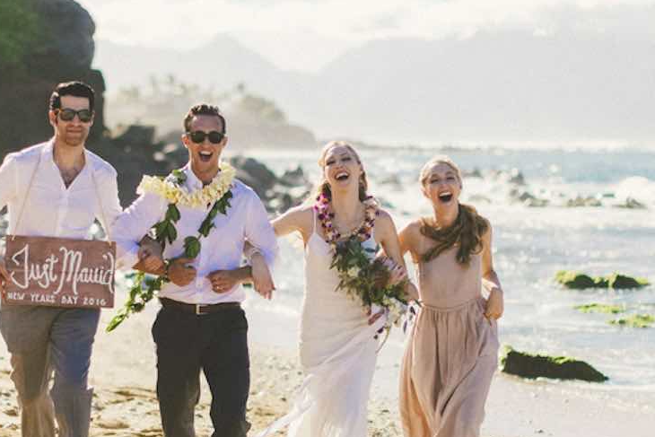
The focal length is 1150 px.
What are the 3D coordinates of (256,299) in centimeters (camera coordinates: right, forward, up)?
(-112, 1797, -127)

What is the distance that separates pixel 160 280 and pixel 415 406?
65.7 inches

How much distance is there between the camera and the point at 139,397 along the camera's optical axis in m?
9.83

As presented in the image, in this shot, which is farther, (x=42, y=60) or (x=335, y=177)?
(x=42, y=60)

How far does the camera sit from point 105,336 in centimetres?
1275

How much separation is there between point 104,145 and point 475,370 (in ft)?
104

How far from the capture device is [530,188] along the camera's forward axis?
62617mm

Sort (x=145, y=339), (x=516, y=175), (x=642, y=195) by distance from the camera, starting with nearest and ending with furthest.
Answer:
(x=145, y=339) → (x=642, y=195) → (x=516, y=175)

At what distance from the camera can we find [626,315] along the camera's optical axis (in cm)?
1689

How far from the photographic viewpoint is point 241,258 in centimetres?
601

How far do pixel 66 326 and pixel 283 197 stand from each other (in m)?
34.2

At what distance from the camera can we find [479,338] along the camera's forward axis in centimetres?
635

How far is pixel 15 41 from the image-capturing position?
36.7m

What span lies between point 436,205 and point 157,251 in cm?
158

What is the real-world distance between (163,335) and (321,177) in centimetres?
126

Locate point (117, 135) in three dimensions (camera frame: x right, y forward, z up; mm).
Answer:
(-7033, 37999, 2762)

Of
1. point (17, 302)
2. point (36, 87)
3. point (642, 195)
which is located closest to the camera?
point (17, 302)

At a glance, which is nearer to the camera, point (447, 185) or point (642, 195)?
point (447, 185)

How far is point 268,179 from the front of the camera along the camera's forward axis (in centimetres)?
4452

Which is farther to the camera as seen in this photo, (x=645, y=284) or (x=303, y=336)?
(x=645, y=284)

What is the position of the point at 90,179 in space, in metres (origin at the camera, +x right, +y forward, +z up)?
(-1.23, 5.88, 0.20)

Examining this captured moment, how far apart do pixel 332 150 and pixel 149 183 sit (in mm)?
970

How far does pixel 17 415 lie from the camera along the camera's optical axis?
807 centimetres
